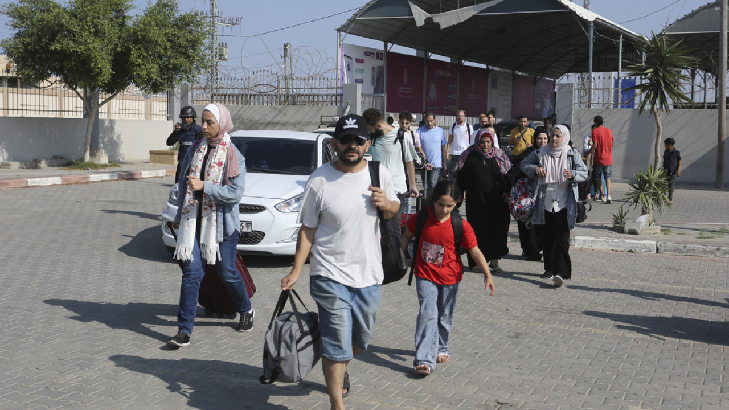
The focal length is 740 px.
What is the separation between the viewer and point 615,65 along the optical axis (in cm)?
3781

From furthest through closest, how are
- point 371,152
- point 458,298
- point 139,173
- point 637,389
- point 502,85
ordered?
point 502,85 → point 139,173 → point 371,152 → point 458,298 → point 637,389

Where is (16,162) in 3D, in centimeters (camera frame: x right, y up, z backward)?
(-1029, 125, -2189)

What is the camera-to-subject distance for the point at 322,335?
414 cm

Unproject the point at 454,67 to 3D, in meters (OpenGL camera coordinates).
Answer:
(3.99, 6.08, -32.72)

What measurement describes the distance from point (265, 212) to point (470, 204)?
7.89 ft

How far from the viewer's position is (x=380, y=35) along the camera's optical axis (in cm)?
2678

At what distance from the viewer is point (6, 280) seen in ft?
25.6

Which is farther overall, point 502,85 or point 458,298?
point 502,85

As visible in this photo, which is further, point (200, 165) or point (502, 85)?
point (502, 85)

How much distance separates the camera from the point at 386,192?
4285mm

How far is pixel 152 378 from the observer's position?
4977mm

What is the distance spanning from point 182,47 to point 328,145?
13844mm

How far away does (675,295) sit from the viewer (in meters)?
8.05

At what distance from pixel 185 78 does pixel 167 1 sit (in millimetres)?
2343

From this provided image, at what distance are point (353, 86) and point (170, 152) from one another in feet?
22.3

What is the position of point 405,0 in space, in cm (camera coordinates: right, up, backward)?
(129, 648, -2352)

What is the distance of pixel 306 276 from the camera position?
8.53m

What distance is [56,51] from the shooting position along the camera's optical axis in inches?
812

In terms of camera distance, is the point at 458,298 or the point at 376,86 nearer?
the point at 458,298

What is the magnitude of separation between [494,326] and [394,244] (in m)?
2.43

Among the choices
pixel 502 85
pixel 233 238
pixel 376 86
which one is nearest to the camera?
pixel 233 238

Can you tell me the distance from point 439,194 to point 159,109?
2591 centimetres
